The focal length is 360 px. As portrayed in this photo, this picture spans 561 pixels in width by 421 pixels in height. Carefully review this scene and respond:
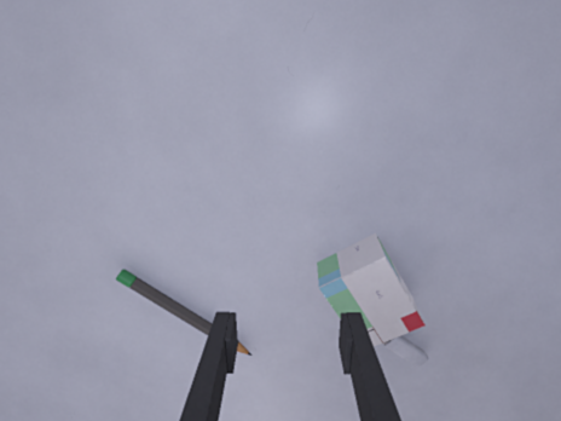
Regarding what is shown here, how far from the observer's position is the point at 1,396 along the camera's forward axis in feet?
1.115

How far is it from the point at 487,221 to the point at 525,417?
0.669 ft

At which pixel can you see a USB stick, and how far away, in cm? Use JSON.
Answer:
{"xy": [406, 350], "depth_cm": 28.3}

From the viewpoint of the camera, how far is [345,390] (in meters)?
0.314

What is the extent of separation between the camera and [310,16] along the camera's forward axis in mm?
202

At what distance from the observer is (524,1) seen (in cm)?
19.5

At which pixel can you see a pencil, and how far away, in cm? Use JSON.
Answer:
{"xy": [168, 304], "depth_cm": 27.5}

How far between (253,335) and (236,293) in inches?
1.71

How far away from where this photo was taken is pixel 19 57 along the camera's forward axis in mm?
218

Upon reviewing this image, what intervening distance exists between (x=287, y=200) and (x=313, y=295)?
0.266 feet

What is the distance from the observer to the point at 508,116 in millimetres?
218

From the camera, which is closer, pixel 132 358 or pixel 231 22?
pixel 231 22

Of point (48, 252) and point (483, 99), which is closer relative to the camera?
point (483, 99)

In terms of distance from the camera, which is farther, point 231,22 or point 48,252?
point 48,252

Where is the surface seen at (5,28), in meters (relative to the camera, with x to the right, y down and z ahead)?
(-0.160, -0.105, 0.212)

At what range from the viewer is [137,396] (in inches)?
13.01

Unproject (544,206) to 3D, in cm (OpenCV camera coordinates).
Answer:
(17.3, -0.3, 23.9)

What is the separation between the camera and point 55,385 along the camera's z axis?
1.083ft

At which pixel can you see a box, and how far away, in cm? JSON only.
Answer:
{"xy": [369, 289], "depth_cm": 23.2}

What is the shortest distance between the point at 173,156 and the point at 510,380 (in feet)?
1.058
